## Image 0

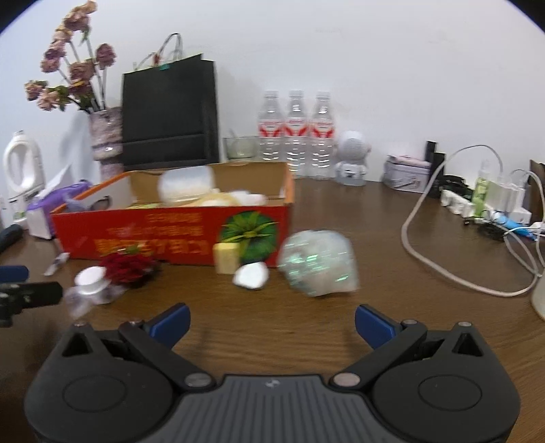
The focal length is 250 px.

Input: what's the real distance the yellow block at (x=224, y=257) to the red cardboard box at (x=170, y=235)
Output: 6.5 cm
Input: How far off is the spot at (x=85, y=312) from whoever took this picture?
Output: 19.5 cm
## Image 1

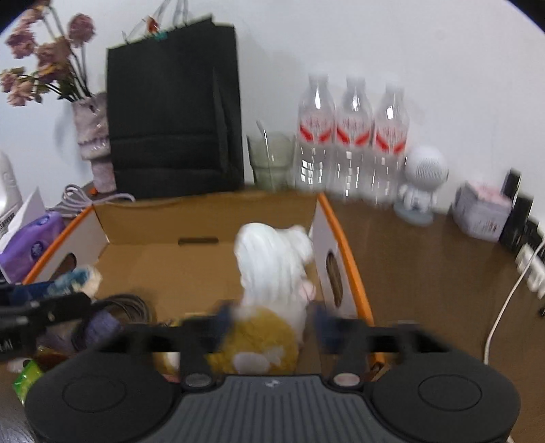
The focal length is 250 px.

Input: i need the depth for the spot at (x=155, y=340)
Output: 7.7 cm
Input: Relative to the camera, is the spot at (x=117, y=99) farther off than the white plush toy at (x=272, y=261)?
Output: yes
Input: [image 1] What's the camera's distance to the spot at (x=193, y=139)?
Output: 37.4 cm
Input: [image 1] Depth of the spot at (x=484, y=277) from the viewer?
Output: 28.2 cm
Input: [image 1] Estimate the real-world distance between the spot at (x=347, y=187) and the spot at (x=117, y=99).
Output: 47.1 cm
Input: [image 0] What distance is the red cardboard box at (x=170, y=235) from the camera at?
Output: 25.2 cm
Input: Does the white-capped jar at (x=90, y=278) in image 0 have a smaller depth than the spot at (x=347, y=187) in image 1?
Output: yes
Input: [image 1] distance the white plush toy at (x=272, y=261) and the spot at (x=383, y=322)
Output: 16.6 cm
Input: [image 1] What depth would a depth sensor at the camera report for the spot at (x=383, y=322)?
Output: 23.9 cm
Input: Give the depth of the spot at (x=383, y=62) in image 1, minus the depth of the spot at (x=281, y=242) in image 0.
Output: 6.9 cm
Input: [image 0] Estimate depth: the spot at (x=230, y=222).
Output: 24.1 cm
